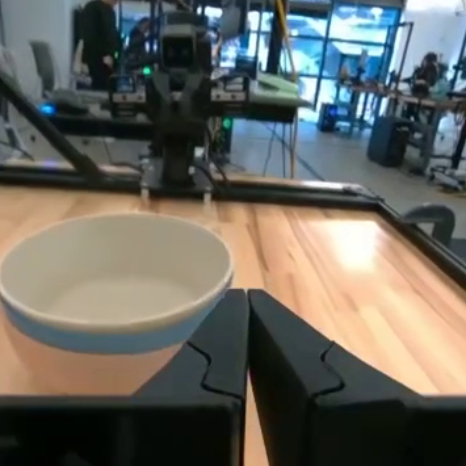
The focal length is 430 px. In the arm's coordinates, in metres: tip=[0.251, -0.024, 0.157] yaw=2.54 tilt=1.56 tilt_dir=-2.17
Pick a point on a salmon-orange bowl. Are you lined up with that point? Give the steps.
Salmon-orange bowl: pixel (113, 282)
Going straight down, the gripper lands: below the picture
Gap right in the picture ≈ -0.087 m
Gap up in the picture ≈ 0.246 m
Picture right, in the arm's axes = (cos(yaw), sin(yaw)) = (cos(2.54), sin(2.54)) = (-0.824, 0.566)
Picture up, in the arm's axes = (-sin(yaw), cos(yaw)) = (-0.566, -0.824)
Move = gap right · picture right + gap up · picture up = -0.087 · (-0.824, 0.566) + 0.246 · (-0.566, -0.824) = (-0.068, -0.252) m
New position = tip + move = (0.251, -0.024) + (-0.068, -0.252) = (0.183, -0.276) m
Distance to move = √((-0.068)² + (-0.252)²) = 0.261 m
Lined up (within 0.02 m)? 0.261 ≥ 0.02, so no
